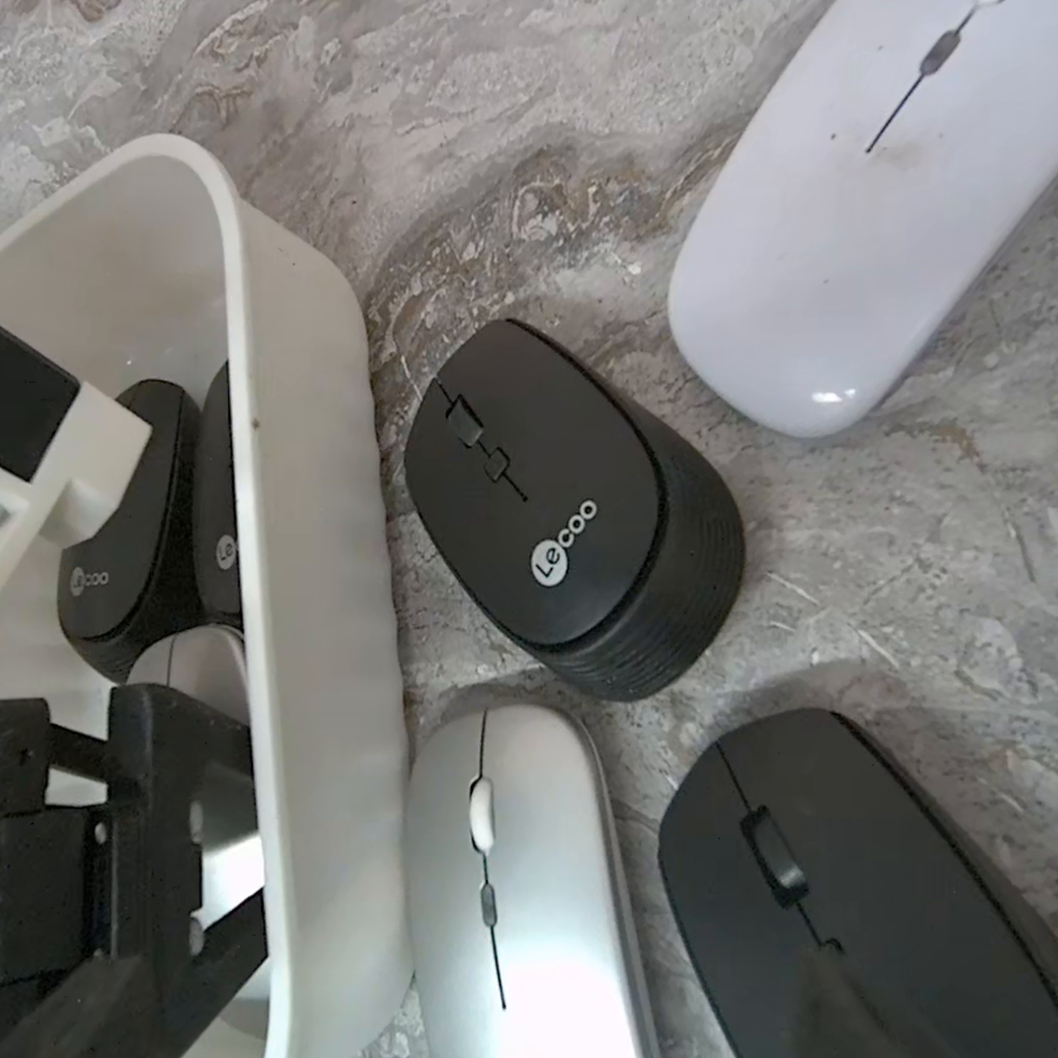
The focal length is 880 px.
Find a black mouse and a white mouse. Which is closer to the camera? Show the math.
Black mouse: pixel (576, 510), depth ≈ 19.4 cm
White mouse: pixel (1004, 19), depth ≈ 16.3 cm
Depths: 16.3 < 19.4
Closer: white mouse
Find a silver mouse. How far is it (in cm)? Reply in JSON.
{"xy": [532, 991], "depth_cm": 19.4}
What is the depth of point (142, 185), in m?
0.252
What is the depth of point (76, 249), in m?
0.282
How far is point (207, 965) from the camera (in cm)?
18.4
